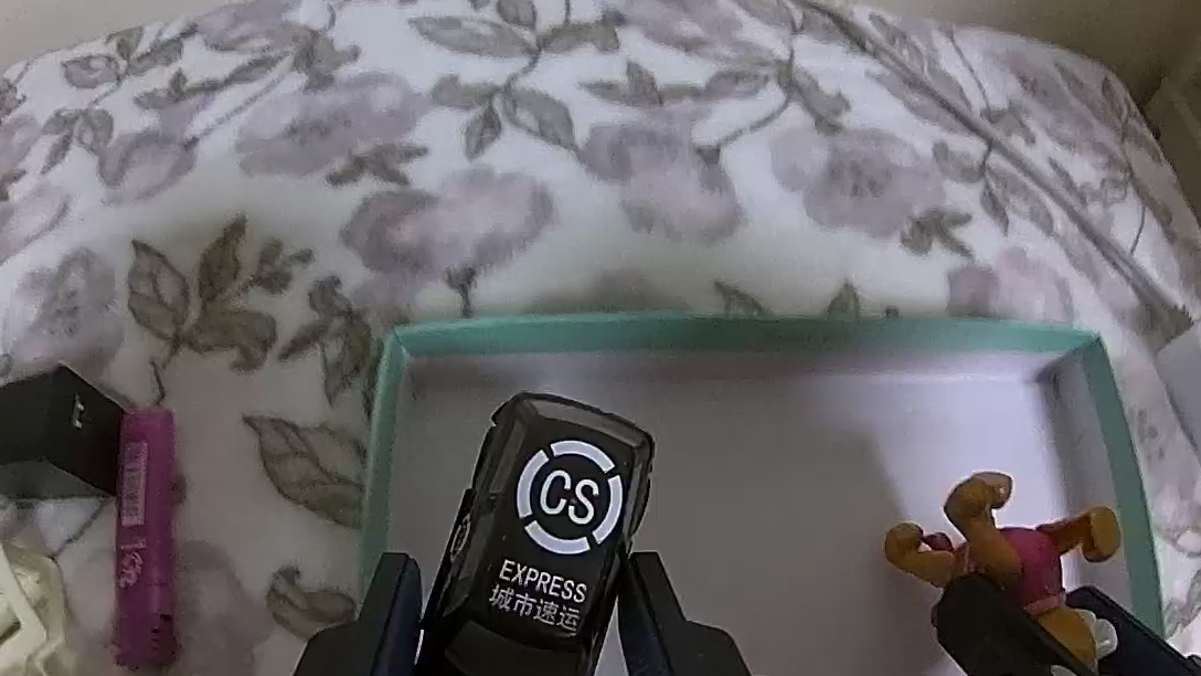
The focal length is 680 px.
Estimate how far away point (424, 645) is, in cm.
10.8
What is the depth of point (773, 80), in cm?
25.1
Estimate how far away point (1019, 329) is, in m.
0.169
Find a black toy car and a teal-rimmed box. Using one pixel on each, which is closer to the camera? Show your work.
Black toy car: at (518, 609), depth ≈ 10.2 cm
Teal-rimmed box: at (856, 340), depth ≈ 17.8 cm
Depths: 10.2 < 17.8
Closer: black toy car
